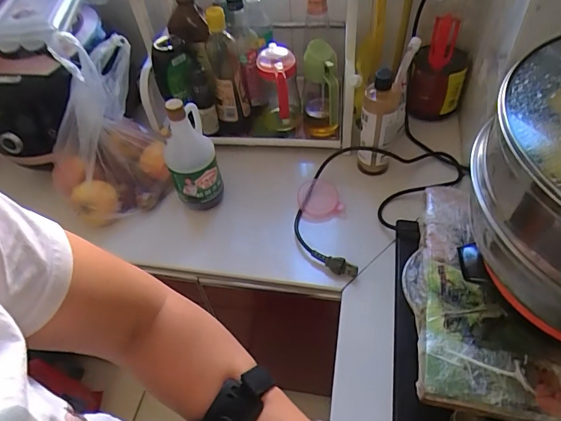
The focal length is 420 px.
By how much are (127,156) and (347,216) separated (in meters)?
0.432

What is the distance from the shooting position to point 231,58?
2.755 ft

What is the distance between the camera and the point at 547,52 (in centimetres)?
40.9

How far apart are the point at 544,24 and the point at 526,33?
30 mm

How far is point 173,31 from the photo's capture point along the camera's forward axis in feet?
2.844

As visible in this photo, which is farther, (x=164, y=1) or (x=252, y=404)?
(x=164, y=1)

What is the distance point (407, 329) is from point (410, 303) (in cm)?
4.0

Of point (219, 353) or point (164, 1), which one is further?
point (164, 1)

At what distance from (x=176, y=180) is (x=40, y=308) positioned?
1.634 feet

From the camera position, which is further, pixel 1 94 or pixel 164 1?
pixel 164 1

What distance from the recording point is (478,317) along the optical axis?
51.5 centimetres

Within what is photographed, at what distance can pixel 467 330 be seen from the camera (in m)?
0.505

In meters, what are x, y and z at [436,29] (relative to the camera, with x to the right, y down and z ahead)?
(0.297, -0.345, 0.796)

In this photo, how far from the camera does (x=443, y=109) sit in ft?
2.869

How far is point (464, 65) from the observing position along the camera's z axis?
869mm

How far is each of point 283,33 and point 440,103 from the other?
0.406 meters

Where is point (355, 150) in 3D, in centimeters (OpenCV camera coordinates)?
(14.3, -11.5, 79.5)

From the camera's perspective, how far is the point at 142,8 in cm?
81.6

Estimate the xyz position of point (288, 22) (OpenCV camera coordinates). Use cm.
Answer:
(1.8, -41.2, 91.5)

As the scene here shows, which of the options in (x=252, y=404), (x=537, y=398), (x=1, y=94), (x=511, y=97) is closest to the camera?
(x=252, y=404)

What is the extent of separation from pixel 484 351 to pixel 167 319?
1.209 ft

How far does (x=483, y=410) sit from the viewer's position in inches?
18.06

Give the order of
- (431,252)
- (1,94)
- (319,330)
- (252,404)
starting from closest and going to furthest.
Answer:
(252,404) < (431,252) < (1,94) < (319,330)
